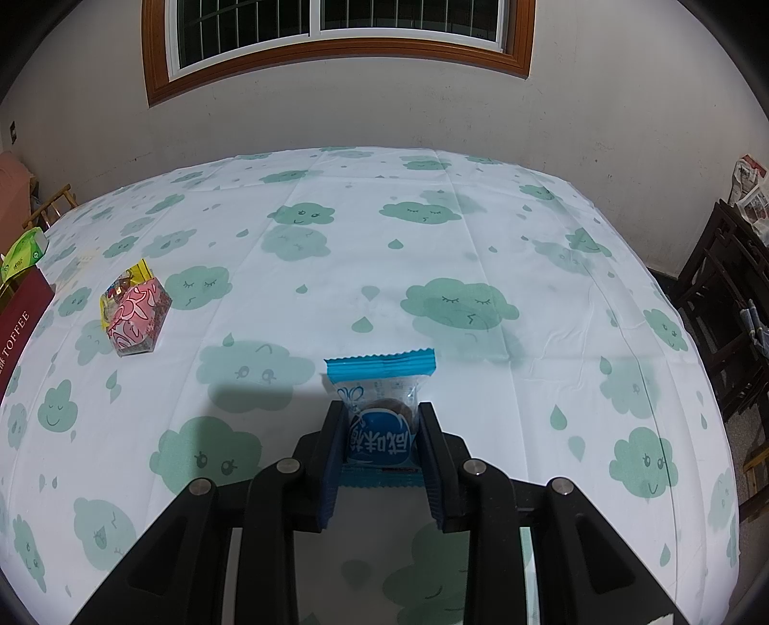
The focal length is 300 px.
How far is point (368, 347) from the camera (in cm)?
15.6
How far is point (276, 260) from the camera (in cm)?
20.4
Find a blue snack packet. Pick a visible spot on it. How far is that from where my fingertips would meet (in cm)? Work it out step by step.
Where the fingertips would meet: pixel (380, 414), depth ≈ 12.9 cm
Blue snack packet: pixel (378, 387), depth ≈ 11.4 cm
Ahead = object depth - fingertip depth = 11.4 - 12.9 = -1.5 cm
Right of the fingertips ≈ -0.1 cm
Down from the fingertips ≈ -1.5 cm
Straight-line distance = √(ahead² + right² + down²) = √((-1.5)² + (-0.1)² + (-1.5)²) = 2.1 cm
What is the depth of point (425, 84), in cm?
74.9
